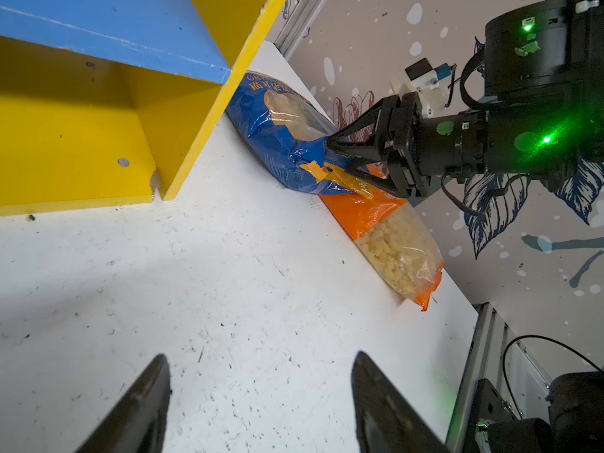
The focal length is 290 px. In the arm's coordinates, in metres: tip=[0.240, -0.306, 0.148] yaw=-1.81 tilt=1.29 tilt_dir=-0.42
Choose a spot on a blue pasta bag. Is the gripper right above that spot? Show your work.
Blue pasta bag: at (285, 131)
Spot straight below the gripper: (137, 431)
Error right in the picture ≈ 0.089 m
Error up in the picture ≈ 0.292 m
Picture right, in the arm's axes = (cos(yaw), sin(yaw)) = (cos(-1.81), sin(-1.81)) = (-0.237, -0.972)
Picture up, in the arm's axes = (-sin(yaw), cos(yaw)) = (0.972, -0.237)
Move = error right × picture right + error up × picture up = 0.089 × (-0.237, -0.972) + 0.292 × (0.972, -0.237) = (0.263, -0.156) m
New position = tip + move = (0.240, -0.306) + (0.263, -0.156) = (0.503, -0.462) m
Distance to move = √(0.263² + (-0.156)²) = 0.306 m
Lined up (within 0.02 m)? 0.306 ≥ 0.02, so no
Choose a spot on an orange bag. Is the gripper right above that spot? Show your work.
Orange bag: at (382, 224)
Spot straight below the gripper: (137, 431)
Error right in the picture ≈ 0.282 m
Error up in the picture ≈ 0.246 m
Picture right, in the arm's axes = (cos(yaw), sin(yaw)) = (cos(-1.81), sin(-1.81)) = (-0.237, -0.972)
Picture up, in the arm's axes = (-sin(yaw), cos(yaw)) = (0.972, -0.237)
Move = error right × picture right + error up × picture up = 0.282 × (-0.237, -0.972) + 0.246 × (0.972, -0.237) = (0.172, -0.332) m
New position = tip + move = (0.240, -0.306) + (0.172, -0.332) = (0.412, -0.638) m
Distance to move = √(0.172² + (-0.332)²) = 0.374 m
Lined up (within 0.02 m)? 0.374 ≥ 0.02, so no
